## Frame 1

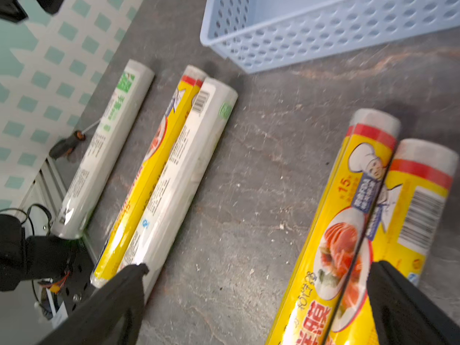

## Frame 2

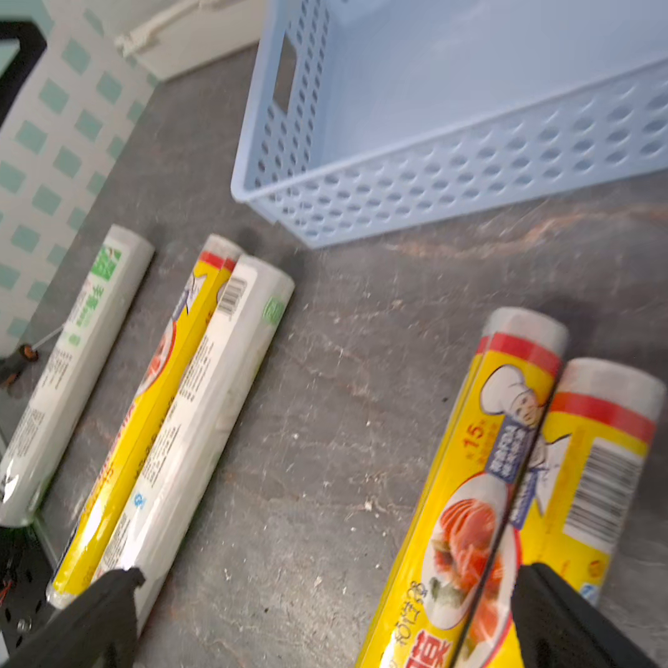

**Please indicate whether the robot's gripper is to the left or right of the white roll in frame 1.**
right

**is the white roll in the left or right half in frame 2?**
left

